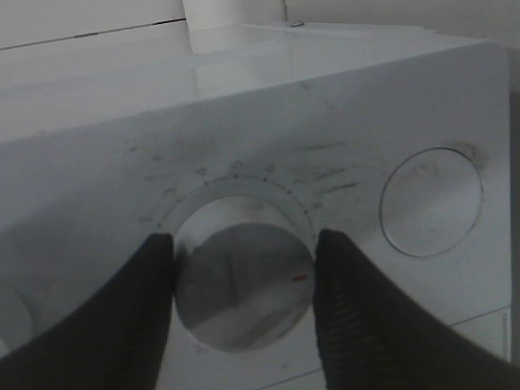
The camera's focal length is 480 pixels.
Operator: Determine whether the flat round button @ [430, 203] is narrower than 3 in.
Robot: yes
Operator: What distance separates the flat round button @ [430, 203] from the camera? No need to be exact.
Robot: The flat round button @ [430, 203] sits 0.15 m from the camera.
